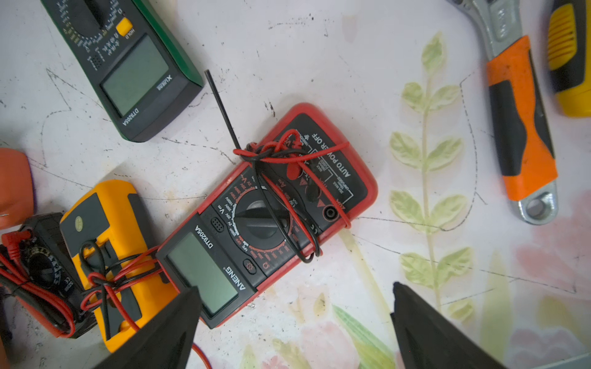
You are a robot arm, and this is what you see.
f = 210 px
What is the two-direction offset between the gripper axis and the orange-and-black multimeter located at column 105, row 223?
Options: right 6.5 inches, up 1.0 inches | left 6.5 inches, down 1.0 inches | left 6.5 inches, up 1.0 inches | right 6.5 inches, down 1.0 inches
left 6.5 inches, down 1.0 inches
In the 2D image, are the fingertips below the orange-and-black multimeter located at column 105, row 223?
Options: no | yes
yes
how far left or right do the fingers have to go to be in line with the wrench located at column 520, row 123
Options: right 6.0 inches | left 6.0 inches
right 6.0 inches
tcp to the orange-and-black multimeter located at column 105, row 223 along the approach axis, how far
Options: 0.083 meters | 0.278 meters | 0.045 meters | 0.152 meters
0.083 meters
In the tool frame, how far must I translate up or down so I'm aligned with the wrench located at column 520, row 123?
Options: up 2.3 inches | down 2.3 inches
up 2.3 inches
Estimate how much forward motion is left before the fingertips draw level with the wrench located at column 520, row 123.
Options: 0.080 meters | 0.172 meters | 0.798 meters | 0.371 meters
0.080 meters
